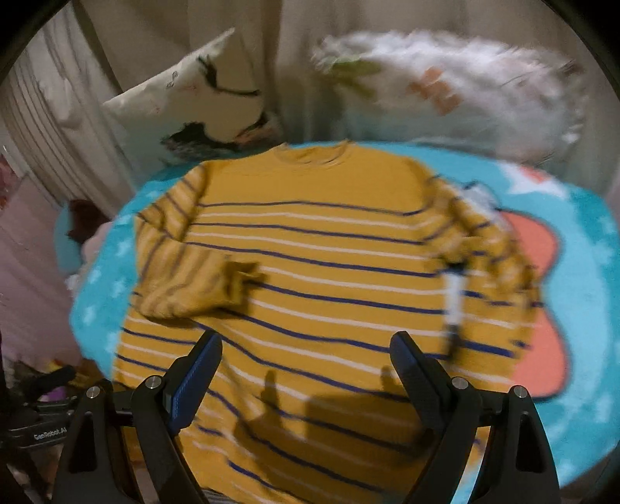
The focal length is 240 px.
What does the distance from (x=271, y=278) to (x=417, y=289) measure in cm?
15.3

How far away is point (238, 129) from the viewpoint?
0.42 m

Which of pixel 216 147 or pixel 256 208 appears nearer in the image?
pixel 256 208

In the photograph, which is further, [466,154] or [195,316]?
[466,154]

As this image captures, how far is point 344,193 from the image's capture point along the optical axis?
0.31m

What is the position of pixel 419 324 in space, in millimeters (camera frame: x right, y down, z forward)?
(101, 53, 192)

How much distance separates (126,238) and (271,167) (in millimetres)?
345

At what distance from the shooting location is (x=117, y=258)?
1.229 feet

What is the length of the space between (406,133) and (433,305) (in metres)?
0.31

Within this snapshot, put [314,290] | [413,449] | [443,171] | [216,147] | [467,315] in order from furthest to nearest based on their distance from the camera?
[216,147] > [443,171] > [314,290] > [467,315] > [413,449]

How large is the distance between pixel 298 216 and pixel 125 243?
38.0cm

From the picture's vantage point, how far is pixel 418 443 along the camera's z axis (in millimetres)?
135

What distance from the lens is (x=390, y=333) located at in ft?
0.64

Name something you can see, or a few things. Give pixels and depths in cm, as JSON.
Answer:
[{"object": "striped yellow sweater", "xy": [318, 279], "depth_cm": 24.3}]

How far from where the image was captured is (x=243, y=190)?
360mm

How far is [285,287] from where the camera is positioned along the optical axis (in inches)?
9.69

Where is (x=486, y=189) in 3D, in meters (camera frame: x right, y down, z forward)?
(0.267, -0.113, 0.267)

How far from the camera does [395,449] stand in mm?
138
